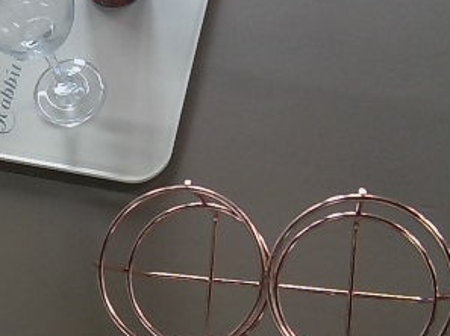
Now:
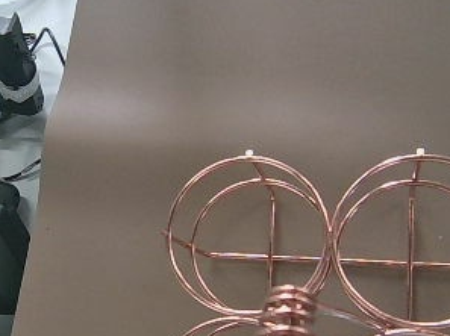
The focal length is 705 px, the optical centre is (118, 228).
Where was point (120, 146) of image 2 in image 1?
out of view
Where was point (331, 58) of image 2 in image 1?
out of view
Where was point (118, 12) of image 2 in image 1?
out of view
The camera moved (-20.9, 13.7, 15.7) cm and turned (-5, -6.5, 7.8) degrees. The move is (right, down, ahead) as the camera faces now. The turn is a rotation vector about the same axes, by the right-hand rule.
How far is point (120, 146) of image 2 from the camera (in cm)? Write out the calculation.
Same point in image 1: out of view, so can't triangulate
Estimated depth ≈ 53.1 cm
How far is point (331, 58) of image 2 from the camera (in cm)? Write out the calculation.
Same point in image 1: out of view, so can't triangulate
Estimated depth ≈ 49.2 cm
